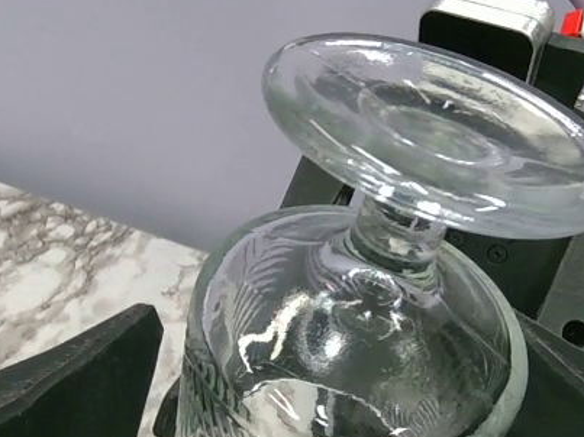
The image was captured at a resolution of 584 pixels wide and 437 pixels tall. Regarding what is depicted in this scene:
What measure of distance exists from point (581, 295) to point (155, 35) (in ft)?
1.880

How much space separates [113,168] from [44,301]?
0.660ft

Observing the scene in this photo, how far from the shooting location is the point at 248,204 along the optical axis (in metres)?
0.760

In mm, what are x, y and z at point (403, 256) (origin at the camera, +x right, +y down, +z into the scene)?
(21, 7, 107)

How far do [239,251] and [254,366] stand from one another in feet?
0.085

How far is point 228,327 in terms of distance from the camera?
0.353 feet

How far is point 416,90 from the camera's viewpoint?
10.9 centimetres

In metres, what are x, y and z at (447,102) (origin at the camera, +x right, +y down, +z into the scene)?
(0.030, -0.022, 0.108)

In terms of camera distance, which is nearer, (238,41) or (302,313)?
(302,313)

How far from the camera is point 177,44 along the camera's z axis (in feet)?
2.103

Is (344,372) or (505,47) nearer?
(344,372)

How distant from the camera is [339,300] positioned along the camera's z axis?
0.106m

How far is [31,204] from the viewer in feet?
2.406

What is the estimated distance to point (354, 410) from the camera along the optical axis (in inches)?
3.86

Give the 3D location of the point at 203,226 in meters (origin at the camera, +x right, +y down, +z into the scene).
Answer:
(-0.119, 0.012, 0.793)

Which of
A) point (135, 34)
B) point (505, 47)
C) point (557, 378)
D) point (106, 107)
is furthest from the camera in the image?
point (106, 107)

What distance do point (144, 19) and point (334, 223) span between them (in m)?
0.575

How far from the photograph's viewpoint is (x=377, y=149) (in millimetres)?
91

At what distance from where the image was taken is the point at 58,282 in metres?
0.657

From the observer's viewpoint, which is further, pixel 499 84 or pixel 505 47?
pixel 505 47

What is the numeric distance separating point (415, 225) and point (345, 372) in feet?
0.097

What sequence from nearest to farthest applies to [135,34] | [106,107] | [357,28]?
[357,28], [135,34], [106,107]

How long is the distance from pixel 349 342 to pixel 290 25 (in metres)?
0.551
